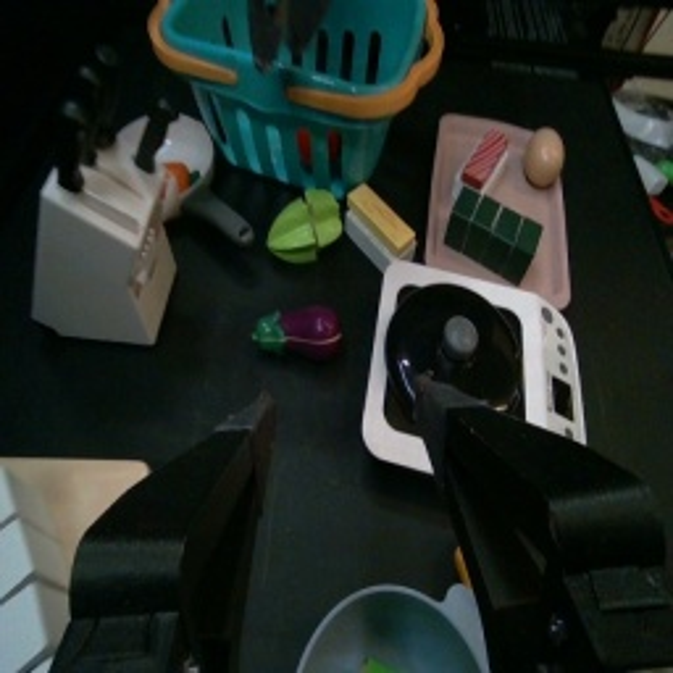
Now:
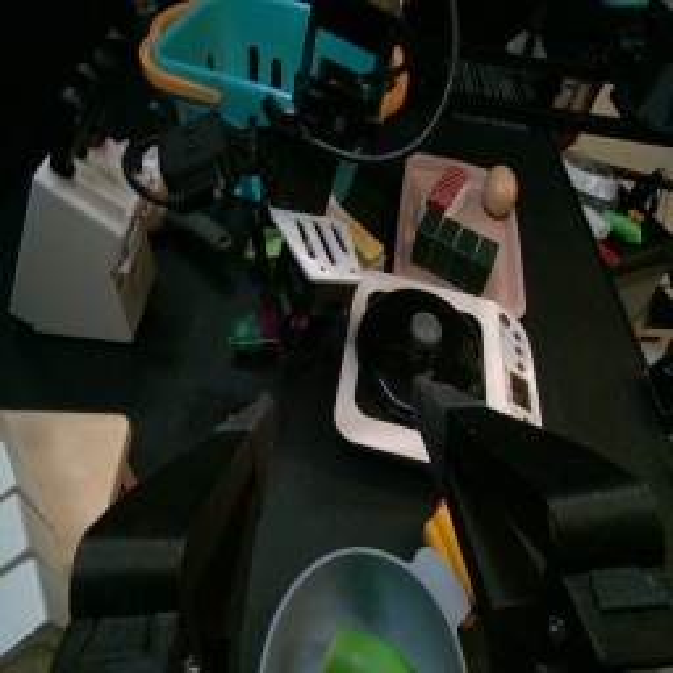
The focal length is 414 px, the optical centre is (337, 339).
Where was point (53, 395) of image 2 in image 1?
[78, 403]
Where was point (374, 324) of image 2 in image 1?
[404, 326]
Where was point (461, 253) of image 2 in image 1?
[500, 237]
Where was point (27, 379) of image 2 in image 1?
[52, 387]
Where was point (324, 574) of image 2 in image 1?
[351, 606]
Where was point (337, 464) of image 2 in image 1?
[365, 475]
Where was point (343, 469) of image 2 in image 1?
[370, 480]
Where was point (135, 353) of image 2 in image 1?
[156, 356]
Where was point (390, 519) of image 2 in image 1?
[419, 535]
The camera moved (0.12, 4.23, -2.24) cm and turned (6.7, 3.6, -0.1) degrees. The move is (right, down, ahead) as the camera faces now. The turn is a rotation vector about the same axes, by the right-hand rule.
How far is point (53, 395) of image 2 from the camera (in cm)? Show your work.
In image 1: (78, 403)
Lens distortion: small, but non-square pixels can throw off triangulation
Depth by eye ≈ 33.6 cm
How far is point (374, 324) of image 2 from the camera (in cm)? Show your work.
In image 1: (404, 326)
Lens distortion: small
With the camera's turn undone = (404, 326) rotated by (-6.7, -3.6, 0.1) degrees = (378, 375)
Parallax in y = 375 - 324 = 51 px
Pixels from centre = 375 - 339 = 36 px
Depth = (focal length × move down - pixels from centre × move ahead) / parallax = (414 × 4.23 - 36 × (-2.24)) / 51 = (1751.22 - (-80.64)) / 51 = 1831.86 / 51 = 35.9 cm
